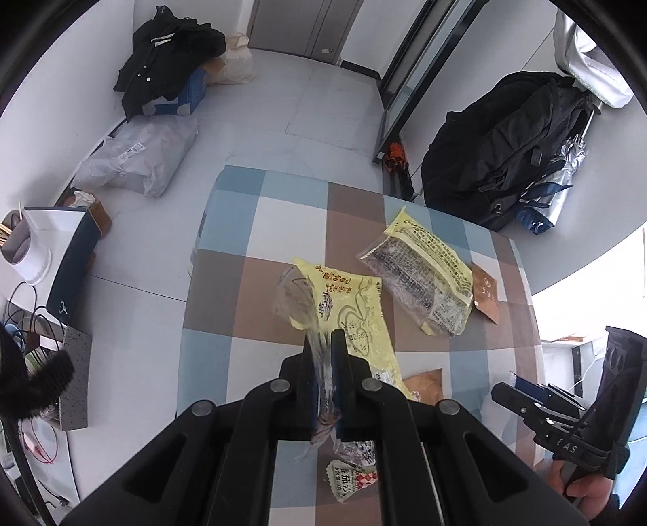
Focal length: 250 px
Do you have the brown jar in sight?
no
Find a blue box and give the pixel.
(192,92)
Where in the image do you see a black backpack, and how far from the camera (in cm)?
(505,146), 29.8 cm
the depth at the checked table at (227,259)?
~18.0 cm
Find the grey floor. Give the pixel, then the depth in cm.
(282,101), 105.2 cm
